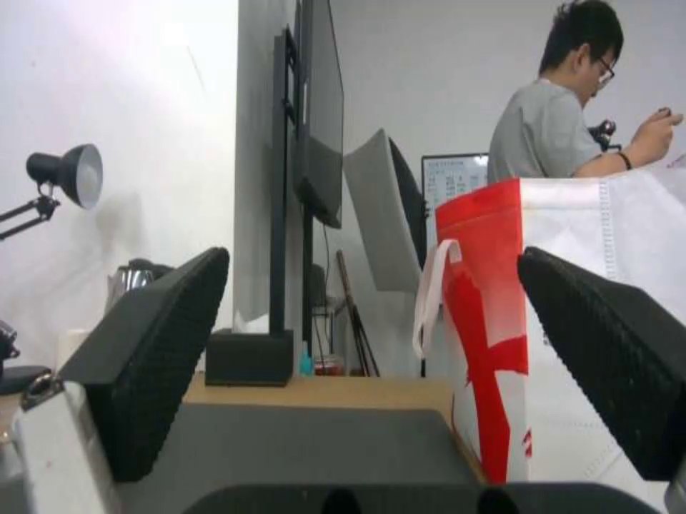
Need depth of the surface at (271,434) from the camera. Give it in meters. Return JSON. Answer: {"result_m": 0.600}
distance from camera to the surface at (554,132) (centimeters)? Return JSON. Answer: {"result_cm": 102.1}
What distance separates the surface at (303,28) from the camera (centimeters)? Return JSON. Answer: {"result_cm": 97.4}
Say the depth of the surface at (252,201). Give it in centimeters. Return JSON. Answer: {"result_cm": 111.0}
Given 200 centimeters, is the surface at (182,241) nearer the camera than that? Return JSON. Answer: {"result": true}
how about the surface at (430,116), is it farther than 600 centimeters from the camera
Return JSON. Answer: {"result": false}
